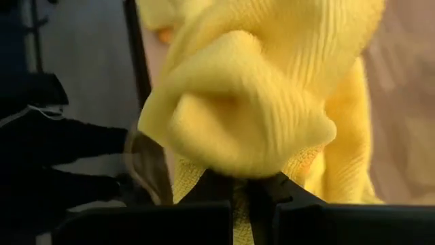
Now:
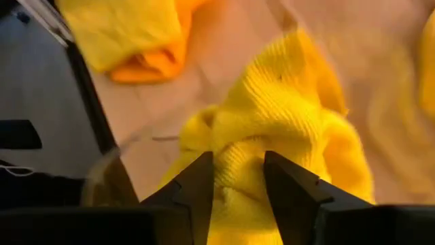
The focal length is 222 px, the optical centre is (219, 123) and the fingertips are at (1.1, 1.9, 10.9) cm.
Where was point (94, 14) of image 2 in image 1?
out of view
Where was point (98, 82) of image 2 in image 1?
[147, 39]
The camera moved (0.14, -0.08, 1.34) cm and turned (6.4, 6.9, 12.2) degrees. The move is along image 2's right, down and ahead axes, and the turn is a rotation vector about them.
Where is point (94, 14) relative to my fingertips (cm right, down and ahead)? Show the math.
In image 1: out of view, so can't triangulate
Depth by eye: about 20.8 cm
Right of the camera: about -11.9 cm
Down from the camera: about -10.4 cm
Offset = (right, down, depth) - fingertips = (-11.9, -10.4, 20.8) - (1.1, 1.9, 10.9) = (-13.0, -12.3, 9.9) cm
Would the fingertips close on that exact spot? no
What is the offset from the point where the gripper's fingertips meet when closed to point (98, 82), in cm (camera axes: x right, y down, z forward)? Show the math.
In image 1: (147, 39)
Lens distortion: small
Without the rotation = (147, 39) rotated by (-6.4, -6.9, -12.2) degrees = (105, 83)
Disparity in x = 105 - 98 = 7 px, too small to triangulate
Depth by eye: about 26.0 cm
Right of the camera: about -14.4 cm
Down from the camera: about -4.9 cm
Offset = (right, down, depth) - fingertips = (-14.4, -4.9, 26.0) - (1.1, 1.9, 10.9) = (-15.5, -6.8, 15.1) cm
Would the fingertips close on that exact spot? no
